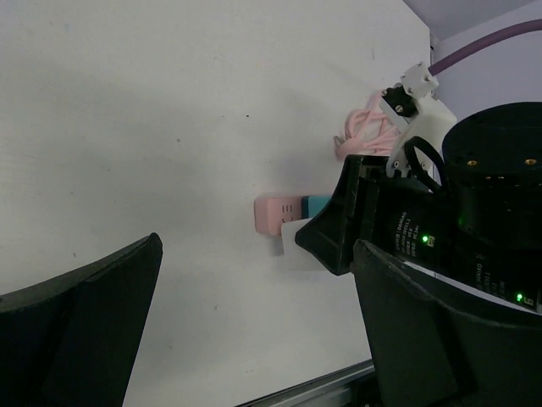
How far apart, point to point, are the surface at (279, 271) and the surface at (268, 270) (millimeters)? No need to be exact. Answer in JSON. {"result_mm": 20}
Which of the two, the surface at (395, 147) or the surface at (279, 271), is further from the camera? Answer in JSON. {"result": "surface at (279, 271)"}
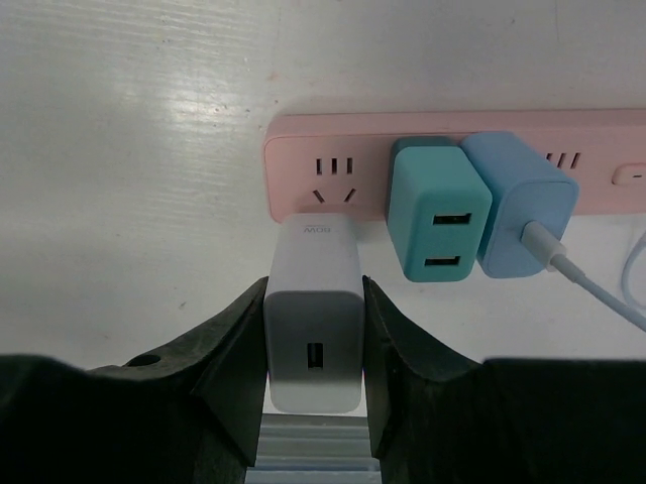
How far apart, point to point, are the surface at (324, 444) and the surface at (271, 61) (millimeters)? No need to be exact. Answer in JSON. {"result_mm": 301}
Which of the two, the surface at (271, 61) or the surface at (324, 444), is further from the camera? Answer in JSON. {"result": "surface at (324, 444)"}
